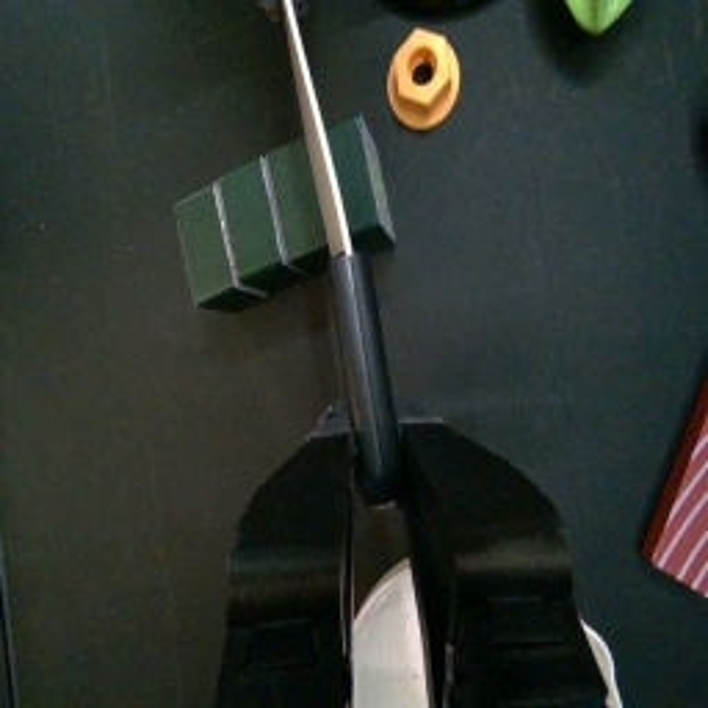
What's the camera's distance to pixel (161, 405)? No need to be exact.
22 cm.

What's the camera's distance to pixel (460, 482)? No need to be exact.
9 cm.

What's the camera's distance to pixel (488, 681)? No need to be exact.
6 cm.

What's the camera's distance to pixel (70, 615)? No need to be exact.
23 cm.

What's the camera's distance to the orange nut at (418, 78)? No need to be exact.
20 cm.

